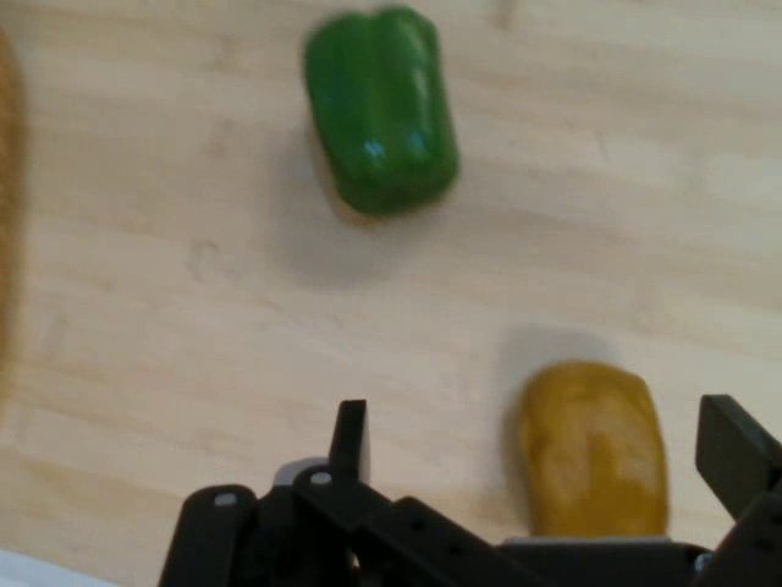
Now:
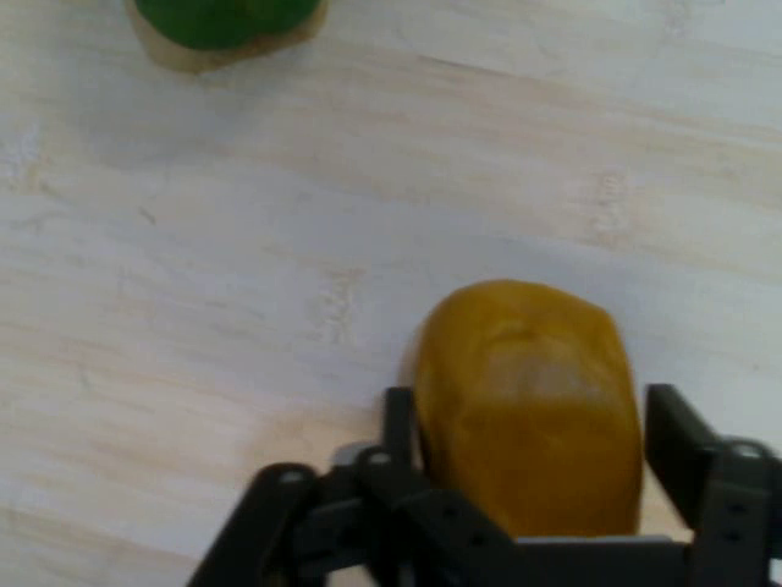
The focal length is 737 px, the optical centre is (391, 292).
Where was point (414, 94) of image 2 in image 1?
[512, 237]
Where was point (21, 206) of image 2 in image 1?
[254, 314]
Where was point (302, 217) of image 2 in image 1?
[438, 320]
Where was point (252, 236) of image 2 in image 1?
[405, 333]
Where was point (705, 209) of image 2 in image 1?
[716, 313]
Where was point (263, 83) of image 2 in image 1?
[410, 231]
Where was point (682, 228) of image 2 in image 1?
[700, 326]
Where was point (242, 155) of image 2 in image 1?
[397, 279]
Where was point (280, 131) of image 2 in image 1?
[422, 263]
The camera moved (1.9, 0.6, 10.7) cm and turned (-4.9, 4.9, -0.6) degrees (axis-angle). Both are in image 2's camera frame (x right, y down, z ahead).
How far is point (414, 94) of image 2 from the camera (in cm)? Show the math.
Same point in image 1: (512, 237)
Lens distortion: small
Without the rotation = (512, 237) rotated by (4.9, -4.9, 0.6) degrees = (450, 175)
Shift in y = 175 − 94 = 81 px
Pixels from centre = 175 − 292 = -117 px
Depth = (focal length × move down − pixels from centre × move ahead) ÷ shift = (737 × 0.6 − (-117) × 10.7) ÷ 81 = (442.2 − (-1251.9)) ÷ 81 = 1694.1 ÷ 81 = 20.9 cm
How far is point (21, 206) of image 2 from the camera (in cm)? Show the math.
Same point in image 1: (254, 314)
Lens distortion: small
Without the rotation = (254, 314) rotated by (4.9, -4.9, 0.6) degrees = (187, 249)
Shift in x = 187 − 21 = 166 px
Pixels from centre = 187 − 391 = -204 px
Depth = (focal length × move right − pixels from centre × move ahead) ÷ shift = (737 × 1.9 − (-204) × 10.7) ÷ 166 = (1400.3 − (-2182.8)) ÷ 166 = 3583.1 ÷ 166 = 21.6 cm
